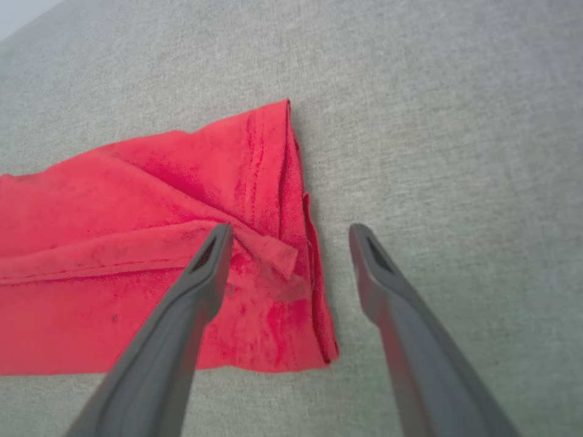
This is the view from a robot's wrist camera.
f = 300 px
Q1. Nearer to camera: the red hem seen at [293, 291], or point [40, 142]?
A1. the red hem seen at [293, 291]

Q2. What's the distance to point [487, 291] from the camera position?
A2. around 11.7 centimeters

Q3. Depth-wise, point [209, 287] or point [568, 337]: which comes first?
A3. point [209, 287]

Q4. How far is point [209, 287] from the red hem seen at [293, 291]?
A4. around 5.8 centimeters

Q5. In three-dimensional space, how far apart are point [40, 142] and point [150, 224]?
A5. around 15.8 centimeters

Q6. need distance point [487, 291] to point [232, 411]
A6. around 12.6 centimeters

